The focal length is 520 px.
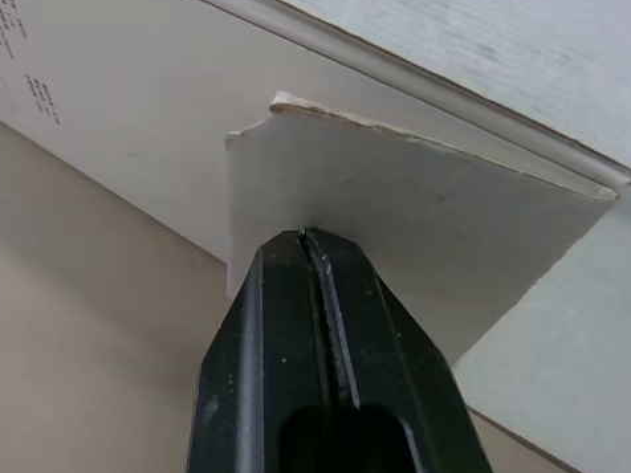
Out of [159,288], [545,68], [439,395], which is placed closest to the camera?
[439,395]

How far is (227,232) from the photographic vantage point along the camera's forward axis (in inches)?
4.60

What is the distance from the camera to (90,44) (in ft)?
0.354

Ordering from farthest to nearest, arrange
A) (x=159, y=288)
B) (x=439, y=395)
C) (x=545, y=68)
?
(x=159, y=288) → (x=545, y=68) → (x=439, y=395)

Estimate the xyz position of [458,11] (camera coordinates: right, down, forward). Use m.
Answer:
(0.024, -0.038, 0.089)

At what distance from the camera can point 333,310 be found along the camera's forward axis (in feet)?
0.235

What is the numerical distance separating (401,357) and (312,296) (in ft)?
0.053

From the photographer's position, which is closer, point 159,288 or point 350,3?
point 350,3

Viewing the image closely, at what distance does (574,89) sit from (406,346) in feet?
0.159

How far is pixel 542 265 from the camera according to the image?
0.288 feet

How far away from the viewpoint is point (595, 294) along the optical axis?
0.148 m

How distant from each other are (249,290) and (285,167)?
27 mm

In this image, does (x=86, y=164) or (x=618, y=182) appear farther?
(x=86, y=164)

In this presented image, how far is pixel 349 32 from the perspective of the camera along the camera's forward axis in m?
0.080

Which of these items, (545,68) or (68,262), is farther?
(68,262)

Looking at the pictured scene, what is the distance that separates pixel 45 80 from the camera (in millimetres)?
127

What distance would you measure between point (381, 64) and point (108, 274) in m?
0.097

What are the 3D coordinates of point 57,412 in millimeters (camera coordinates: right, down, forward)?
(-60, 41, 118)

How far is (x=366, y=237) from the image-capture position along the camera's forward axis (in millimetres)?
96

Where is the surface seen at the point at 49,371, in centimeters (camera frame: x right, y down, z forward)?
(-6.4, 3.3, 12.3)

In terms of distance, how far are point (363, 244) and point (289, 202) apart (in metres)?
0.016

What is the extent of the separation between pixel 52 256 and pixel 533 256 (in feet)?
0.398

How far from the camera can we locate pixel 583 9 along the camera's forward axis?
9.5 cm
